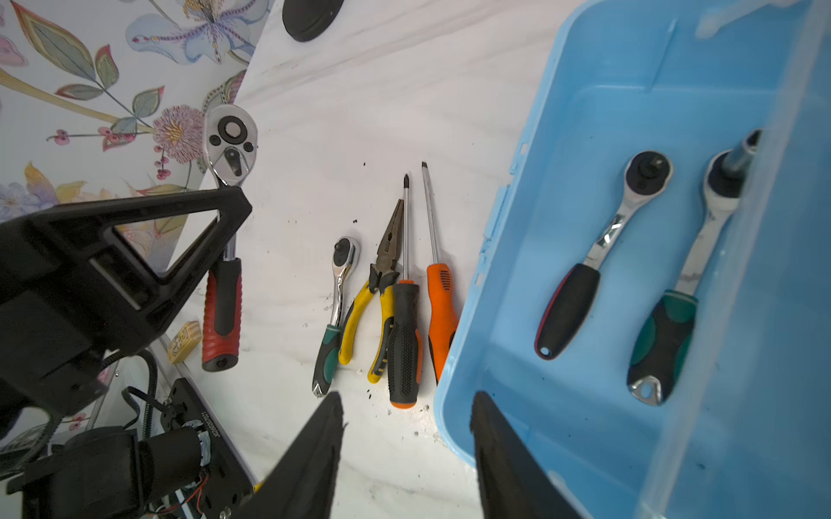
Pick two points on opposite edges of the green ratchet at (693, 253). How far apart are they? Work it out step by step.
Actual size ≈ 14.9 cm
Edges: (642, 401), (729, 150)
Size in pixels = √((729 - 642)² + (401 - 150)²) = 266 px
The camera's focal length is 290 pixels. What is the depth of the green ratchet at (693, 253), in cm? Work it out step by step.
Distance from the camera = focal length × actual size / size in pixels = 290 × 14.9 / 266 = 16.2 cm
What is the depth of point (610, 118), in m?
0.219
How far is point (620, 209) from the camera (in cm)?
19.7
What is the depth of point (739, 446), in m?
0.164
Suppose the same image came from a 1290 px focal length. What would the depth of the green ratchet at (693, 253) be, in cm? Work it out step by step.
Distance from the camera = focal length × actual size / size in pixels = 1290 × 14.9 / 266 = 72.3 cm
